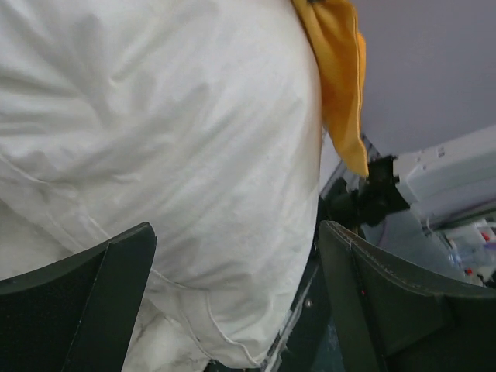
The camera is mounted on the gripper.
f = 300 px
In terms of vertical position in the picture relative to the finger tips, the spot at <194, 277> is further down.
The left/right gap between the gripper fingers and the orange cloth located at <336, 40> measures 7.0 cm to the right.
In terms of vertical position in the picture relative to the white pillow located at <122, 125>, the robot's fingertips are further down.
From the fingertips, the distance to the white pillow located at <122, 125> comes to 9.1 cm.
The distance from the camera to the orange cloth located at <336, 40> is 21.7 cm.
